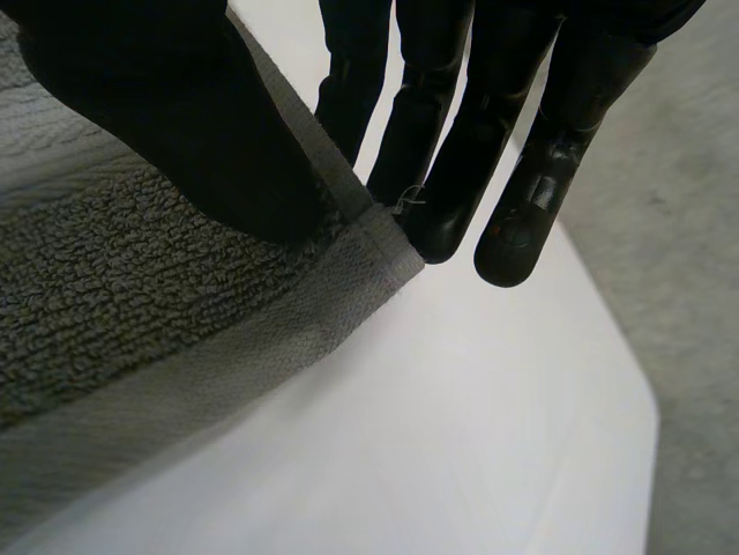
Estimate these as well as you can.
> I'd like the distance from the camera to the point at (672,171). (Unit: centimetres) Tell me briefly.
The camera is 51.6 cm from the point at (672,171).
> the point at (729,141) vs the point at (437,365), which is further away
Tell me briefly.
I'd go with the point at (729,141).
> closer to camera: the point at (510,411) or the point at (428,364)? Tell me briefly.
The point at (428,364) is in front.
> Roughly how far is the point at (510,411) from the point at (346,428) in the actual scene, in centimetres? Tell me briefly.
The distance is about 16.3 cm.
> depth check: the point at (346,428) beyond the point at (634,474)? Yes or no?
No.
